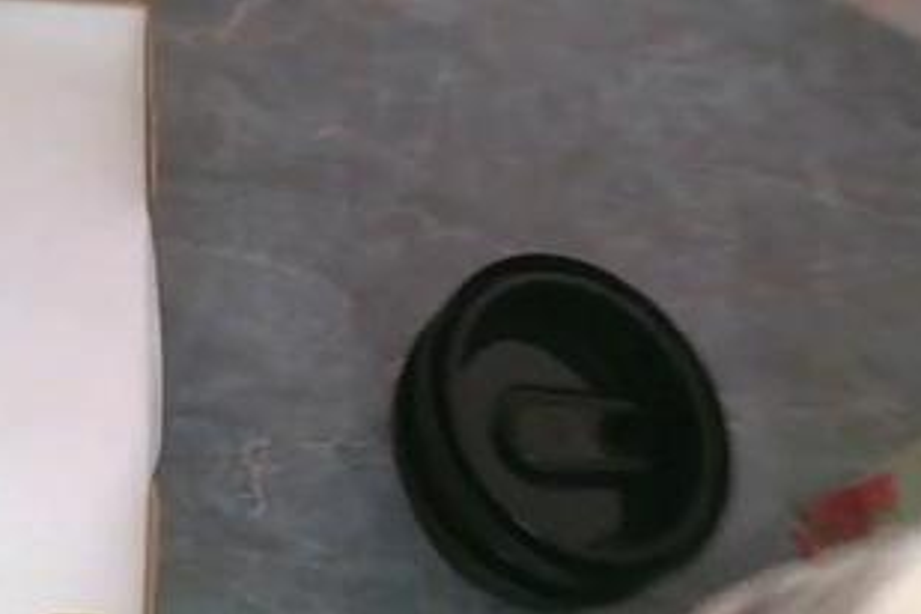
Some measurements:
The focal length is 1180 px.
Across, is the black lid bigger than 22 cm?
Options: No | Yes

No

